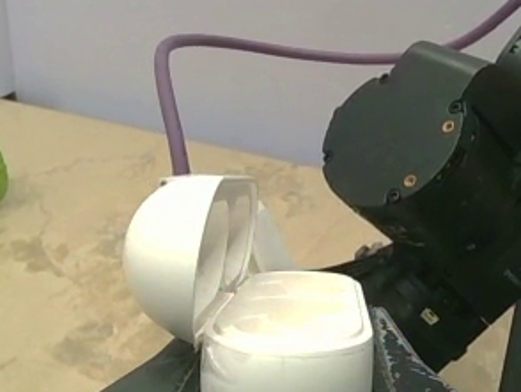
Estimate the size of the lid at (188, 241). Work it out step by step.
Physical size ≈ 2.3 cm
Edge pixels: (176, 336), (197, 176)
Size in the image = √((197 - 176)² + (336 - 176)²) = 161 px
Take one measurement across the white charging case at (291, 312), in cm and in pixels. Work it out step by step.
Physical size ≈ 2.8 cm
Edge pixels: (203, 357), (355, 280)
Size in the image = √((355 - 203)² + (357 - 280)²) = 170 px
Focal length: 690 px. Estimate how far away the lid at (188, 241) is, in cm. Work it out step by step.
Depth = focal length × physical size / size in the image = 690 × 2.3 / 161 = 9.9 cm
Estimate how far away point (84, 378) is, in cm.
44.9
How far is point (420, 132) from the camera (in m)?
0.233
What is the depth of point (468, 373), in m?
0.493
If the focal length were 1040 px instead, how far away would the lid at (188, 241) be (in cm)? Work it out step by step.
Depth = focal length × physical size / size in the image = 1040 × 2.3 / 161 = 14.9 cm
